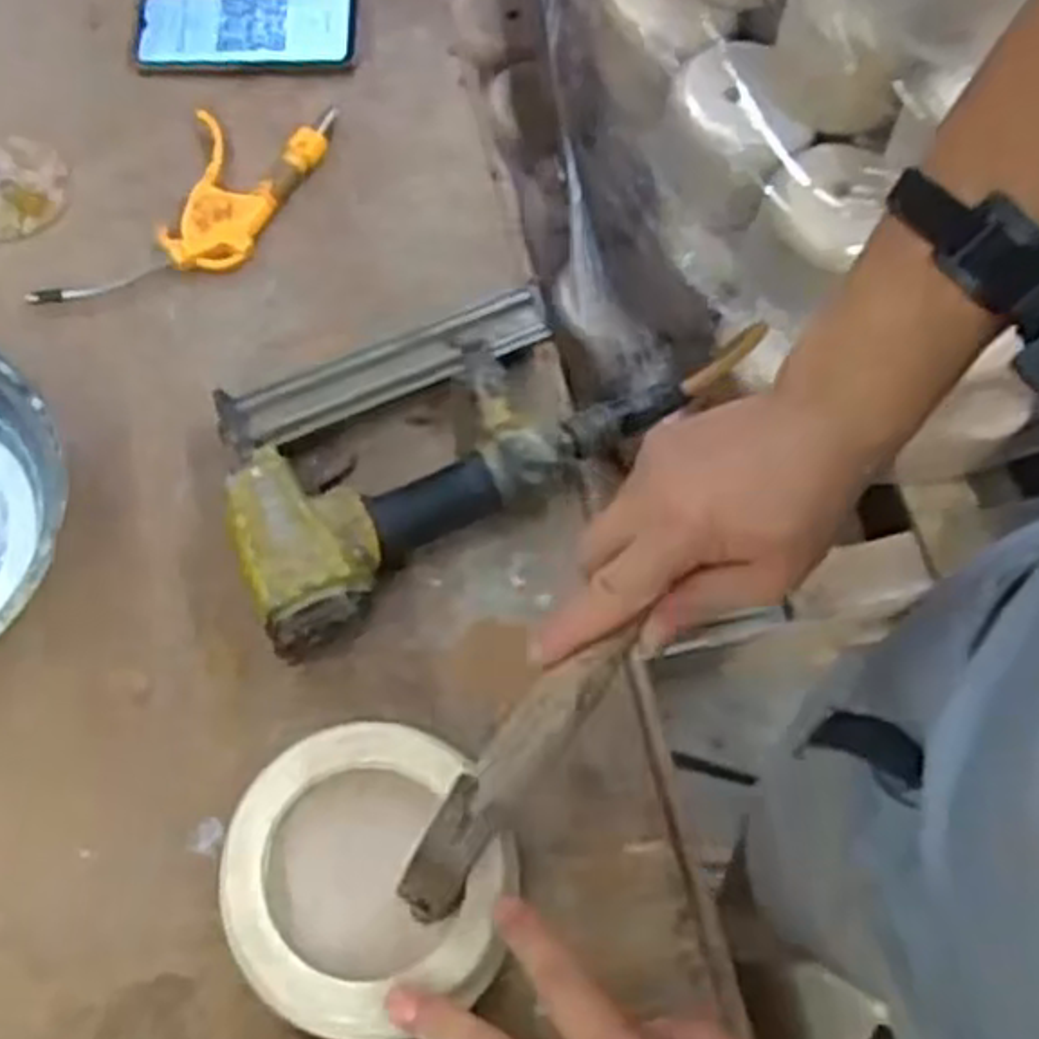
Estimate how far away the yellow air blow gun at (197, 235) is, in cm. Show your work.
Endpoints: (24, 301), (336, 111)
True span: about 24.3 cm
Span in pixels = sqrt((336 - 24)^2 + (301 - 111)^2) = 365 px
Focal length: about 1210 px
Distance from the camera = focal length * true span / span in pixels = 1210 * 24.3 / 365 = 80.6 cm
